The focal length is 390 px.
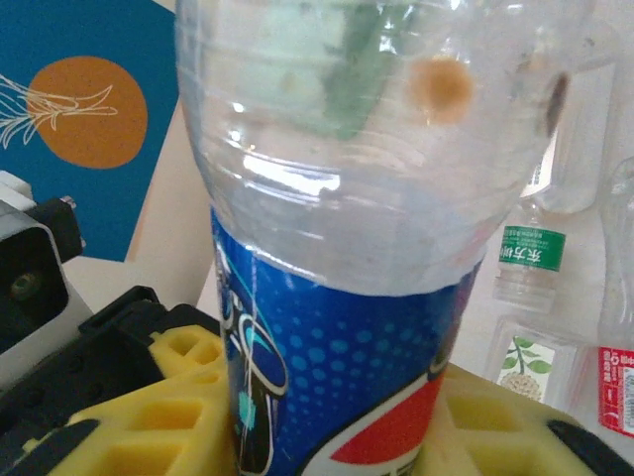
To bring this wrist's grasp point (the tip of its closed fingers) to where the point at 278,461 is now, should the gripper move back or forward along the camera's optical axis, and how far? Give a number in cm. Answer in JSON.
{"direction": "back", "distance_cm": 3.6}

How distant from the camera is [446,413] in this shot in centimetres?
6.7

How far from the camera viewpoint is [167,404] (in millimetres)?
71

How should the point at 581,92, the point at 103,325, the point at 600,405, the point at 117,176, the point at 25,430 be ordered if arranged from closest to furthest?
1. the point at 25,430
2. the point at 103,325
3. the point at 600,405
4. the point at 581,92
5. the point at 117,176

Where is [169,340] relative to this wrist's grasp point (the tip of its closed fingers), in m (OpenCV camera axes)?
(-0.058, 0.007, 0.059)

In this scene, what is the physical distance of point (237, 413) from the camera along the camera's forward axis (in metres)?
0.07

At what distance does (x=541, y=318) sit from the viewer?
11.07 inches

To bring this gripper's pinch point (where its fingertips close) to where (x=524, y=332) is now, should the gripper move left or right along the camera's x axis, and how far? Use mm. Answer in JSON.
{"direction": "right", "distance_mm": 137}

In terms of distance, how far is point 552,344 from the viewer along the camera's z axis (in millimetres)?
242

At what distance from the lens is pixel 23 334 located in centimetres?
13.2

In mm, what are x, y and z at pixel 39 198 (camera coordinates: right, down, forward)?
(-407, -58, 569)

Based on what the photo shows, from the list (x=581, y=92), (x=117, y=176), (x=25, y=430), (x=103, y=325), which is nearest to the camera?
(x=25, y=430)

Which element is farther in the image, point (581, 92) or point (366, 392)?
point (581, 92)

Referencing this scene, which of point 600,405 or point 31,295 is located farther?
point 600,405

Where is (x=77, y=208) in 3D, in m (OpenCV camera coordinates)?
(-0.370, -0.046, 0.602)

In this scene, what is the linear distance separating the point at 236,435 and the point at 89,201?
2.121 ft

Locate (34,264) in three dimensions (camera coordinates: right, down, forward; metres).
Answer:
(-0.091, 0.009, 0.125)

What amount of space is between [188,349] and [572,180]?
306 mm

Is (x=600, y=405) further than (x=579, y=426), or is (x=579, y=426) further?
(x=600, y=405)

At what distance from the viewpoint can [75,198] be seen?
0.60 metres

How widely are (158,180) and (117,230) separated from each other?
107 mm

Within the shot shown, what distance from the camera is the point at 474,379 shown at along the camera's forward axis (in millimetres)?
79

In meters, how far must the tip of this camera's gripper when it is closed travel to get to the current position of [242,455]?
0.03

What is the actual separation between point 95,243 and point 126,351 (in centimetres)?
55.5

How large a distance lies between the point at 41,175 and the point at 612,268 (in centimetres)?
68.3

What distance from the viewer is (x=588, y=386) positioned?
0.762ft

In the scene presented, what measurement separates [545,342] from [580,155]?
15.5 centimetres
